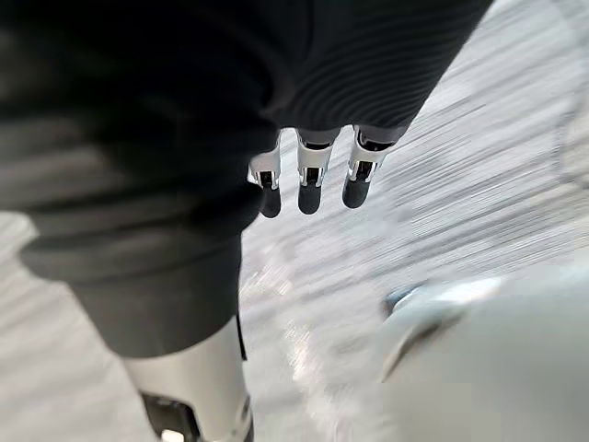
measured depth of point (442,206) (inches) ... 20
point (442,206)–point (281,325) distance (inches) ... 16
further back: point (238,331) or point (281,325) ... point (281,325)
point-to-point distance point (257,282)–point (238,331) (inches) ... 22
